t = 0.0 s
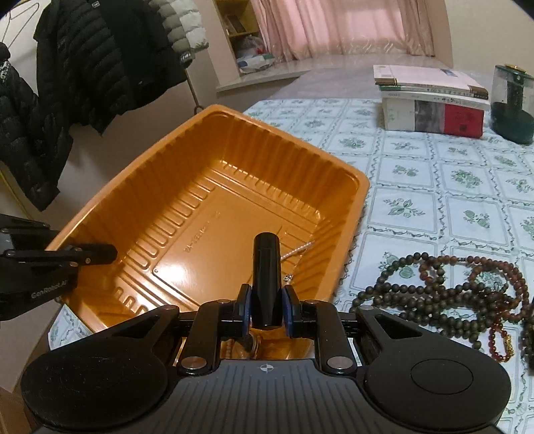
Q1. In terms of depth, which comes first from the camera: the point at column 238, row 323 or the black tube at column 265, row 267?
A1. point at column 238, row 323

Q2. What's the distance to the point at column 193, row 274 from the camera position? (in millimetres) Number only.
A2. 224

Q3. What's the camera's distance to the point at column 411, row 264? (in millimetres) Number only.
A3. 212

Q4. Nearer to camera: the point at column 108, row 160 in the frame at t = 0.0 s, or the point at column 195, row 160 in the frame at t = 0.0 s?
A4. point at column 195, row 160 in the frame at t = 0.0 s

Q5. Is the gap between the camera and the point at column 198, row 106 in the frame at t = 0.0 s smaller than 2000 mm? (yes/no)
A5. yes

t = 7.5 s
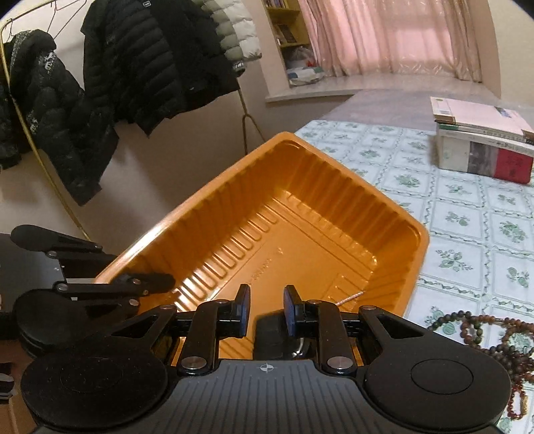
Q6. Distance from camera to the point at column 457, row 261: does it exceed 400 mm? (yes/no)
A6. no

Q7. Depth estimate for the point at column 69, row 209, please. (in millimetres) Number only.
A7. 832

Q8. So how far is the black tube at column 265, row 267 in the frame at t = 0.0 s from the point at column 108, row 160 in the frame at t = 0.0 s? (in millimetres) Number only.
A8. 1318

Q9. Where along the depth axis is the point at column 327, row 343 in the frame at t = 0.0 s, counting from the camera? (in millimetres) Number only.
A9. 66

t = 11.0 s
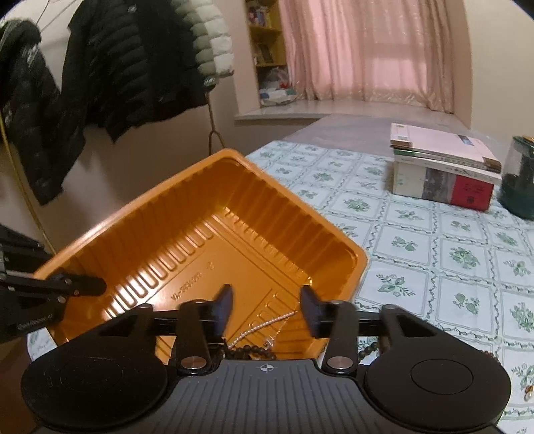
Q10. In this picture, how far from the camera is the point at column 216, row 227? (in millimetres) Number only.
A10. 290

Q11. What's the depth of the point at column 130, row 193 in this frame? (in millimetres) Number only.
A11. 1240

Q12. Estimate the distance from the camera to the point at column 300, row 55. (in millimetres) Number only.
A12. 1727

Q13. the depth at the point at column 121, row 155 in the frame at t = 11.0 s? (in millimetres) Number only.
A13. 1113

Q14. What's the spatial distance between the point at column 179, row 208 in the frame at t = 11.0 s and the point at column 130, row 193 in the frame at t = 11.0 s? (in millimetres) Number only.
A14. 1208

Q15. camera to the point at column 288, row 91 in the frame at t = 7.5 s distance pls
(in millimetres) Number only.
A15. 1541

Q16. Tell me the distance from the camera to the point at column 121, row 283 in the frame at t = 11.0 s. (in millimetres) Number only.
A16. 213

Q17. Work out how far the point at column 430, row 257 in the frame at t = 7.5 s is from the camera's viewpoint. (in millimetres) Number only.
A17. 255

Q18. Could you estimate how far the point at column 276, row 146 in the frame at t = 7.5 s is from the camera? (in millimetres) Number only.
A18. 262

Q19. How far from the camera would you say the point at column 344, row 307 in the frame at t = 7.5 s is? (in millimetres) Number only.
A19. 242

